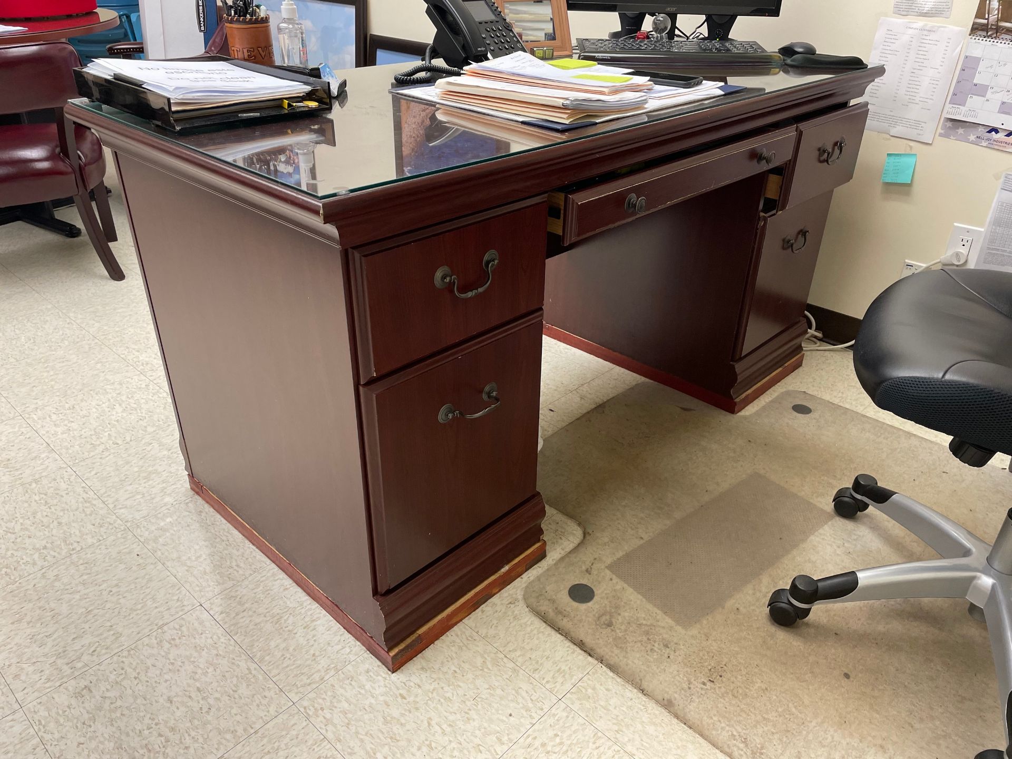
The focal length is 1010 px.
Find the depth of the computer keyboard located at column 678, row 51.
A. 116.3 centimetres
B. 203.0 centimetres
B.
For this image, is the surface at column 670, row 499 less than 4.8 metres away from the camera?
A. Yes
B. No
A.
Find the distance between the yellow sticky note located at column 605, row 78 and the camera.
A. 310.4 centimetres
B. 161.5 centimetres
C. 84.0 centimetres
B.
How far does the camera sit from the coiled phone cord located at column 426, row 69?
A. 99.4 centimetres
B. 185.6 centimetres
B.
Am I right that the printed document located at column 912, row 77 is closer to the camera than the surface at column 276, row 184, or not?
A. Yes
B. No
B.
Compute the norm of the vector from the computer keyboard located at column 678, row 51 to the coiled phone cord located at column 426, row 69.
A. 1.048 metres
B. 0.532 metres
B.
